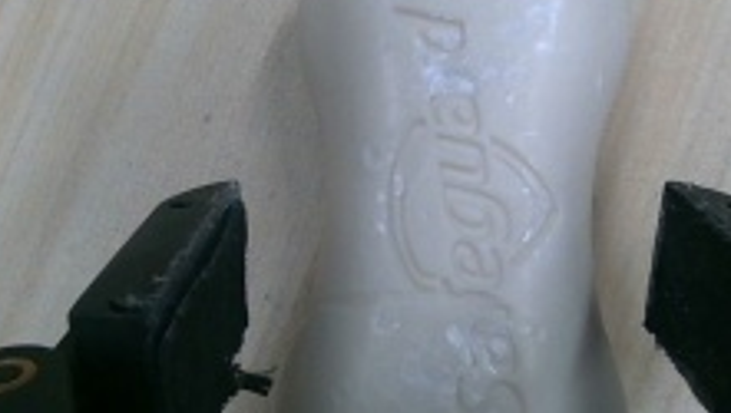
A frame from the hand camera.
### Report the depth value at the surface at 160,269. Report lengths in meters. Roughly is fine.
0.08 metres

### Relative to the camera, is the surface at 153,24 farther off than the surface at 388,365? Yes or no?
Yes

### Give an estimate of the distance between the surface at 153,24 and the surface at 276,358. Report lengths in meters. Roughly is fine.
0.07 metres

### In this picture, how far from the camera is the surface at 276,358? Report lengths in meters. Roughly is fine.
0.13 metres

